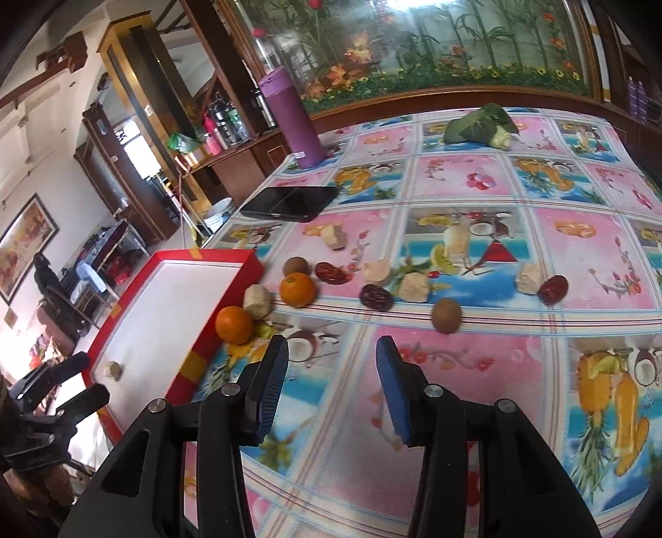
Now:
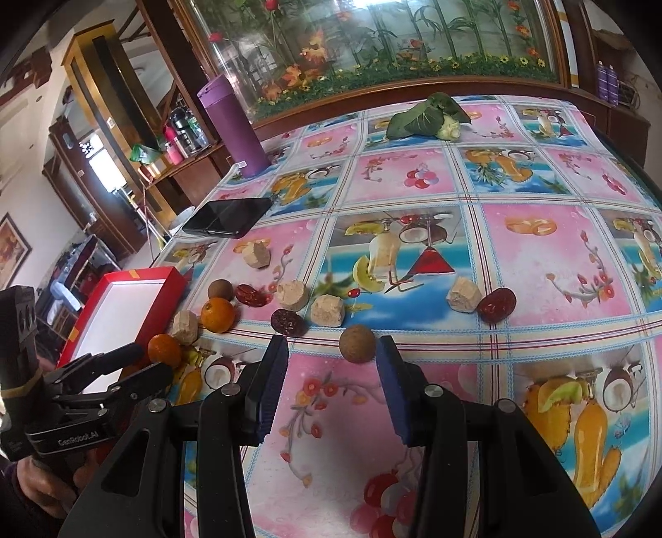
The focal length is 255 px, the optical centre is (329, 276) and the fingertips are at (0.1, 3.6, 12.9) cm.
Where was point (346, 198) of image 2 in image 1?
[414, 193]
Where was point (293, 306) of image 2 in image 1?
[379, 282]
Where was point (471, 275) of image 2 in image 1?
[531, 265]
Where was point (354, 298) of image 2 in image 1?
[435, 279]
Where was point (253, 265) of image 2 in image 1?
[331, 246]
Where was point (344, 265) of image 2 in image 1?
[421, 251]
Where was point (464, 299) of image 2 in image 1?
[531, 281]
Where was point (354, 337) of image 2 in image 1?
[447, 309]
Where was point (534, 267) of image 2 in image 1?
[579, 263]
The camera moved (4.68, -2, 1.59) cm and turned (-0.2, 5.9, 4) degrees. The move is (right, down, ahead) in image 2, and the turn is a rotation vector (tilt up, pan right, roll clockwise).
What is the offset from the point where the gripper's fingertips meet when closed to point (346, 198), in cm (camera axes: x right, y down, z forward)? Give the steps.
Match in image 1: (414, 193)
Lens distortion: too large to triangulate
Depth by eye ≈ 28.1 cm
Right of the camera ≈ 2.0 cm
Down from the camera ≈ -8.9 cm
Offset = (right, down, depth) - fingertips = (2.0, -8.9, 28.1) - (0.1, 3.6, 12.9) = (1.9, -12.5, 15.2) cm
Between the fingers? no
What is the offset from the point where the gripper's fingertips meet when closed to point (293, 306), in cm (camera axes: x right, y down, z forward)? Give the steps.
Match in image 1: (379, 282)
Lens distortion: small
Corrected for the turn = (379, 282) rotated by (0.2, -5.9, -4) degrees = (352, 278)
Parallax in x = 352 - 293 = 59 px
Pixels from centre = 352 - 329 = 23 px
Depth = (focal length · move right - pixels from centre · move ahead) / parallax = (255 · 4.68 - 23 · 1.59) / 59 = (1193.4 - 36.57) / 59 = 1156.83 / 59 = 19.6 cm
Right of the camera = (x - centre x) · depth / focal length = (293 - 329) · 19.6 / 255 = -2.8 cm
Down from the camera = (y - centre y) · depth / focal length = (306 - 276) · 19.6 / 255 = 2.3 cm
Offset = (right, down, depth) - fingertips = (-2.8, 2.3, 19.6) - (0.1, 3.6, 12.9) = (-2.9, -1.3, 6.7) cm
Between the fingers? no
